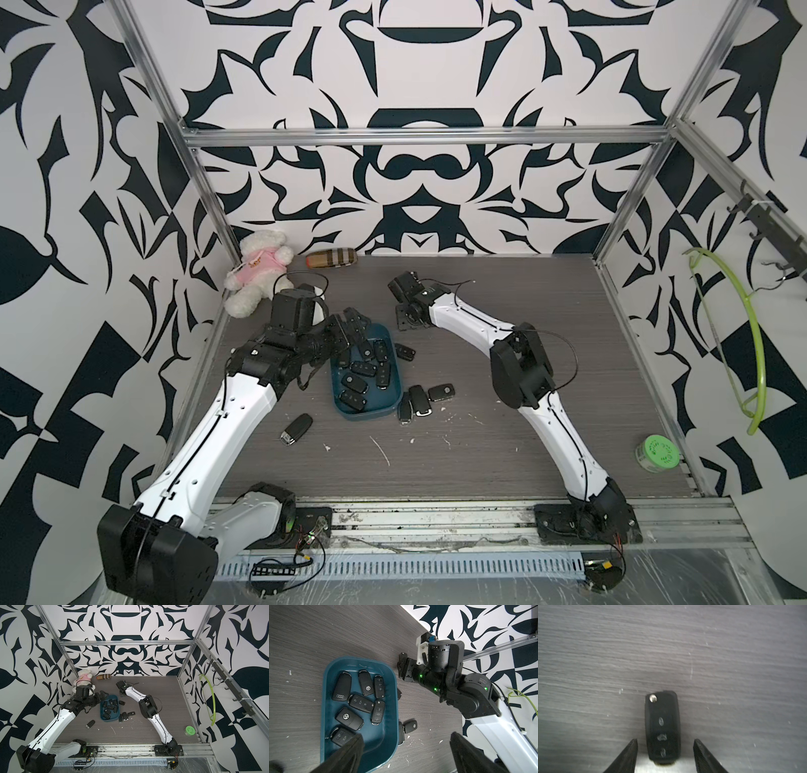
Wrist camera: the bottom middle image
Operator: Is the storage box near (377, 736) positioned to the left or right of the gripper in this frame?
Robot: left
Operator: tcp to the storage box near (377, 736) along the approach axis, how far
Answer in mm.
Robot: 129
